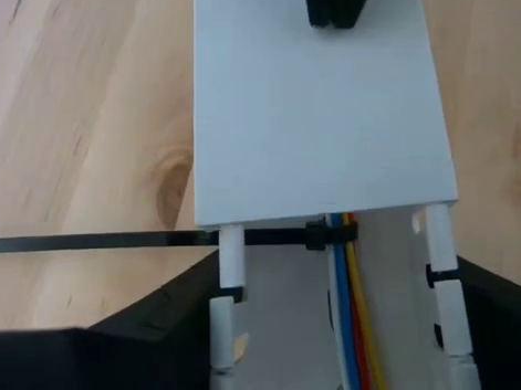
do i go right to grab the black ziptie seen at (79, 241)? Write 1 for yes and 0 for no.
0
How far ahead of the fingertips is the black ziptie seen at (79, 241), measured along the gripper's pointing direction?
0.9 cm.
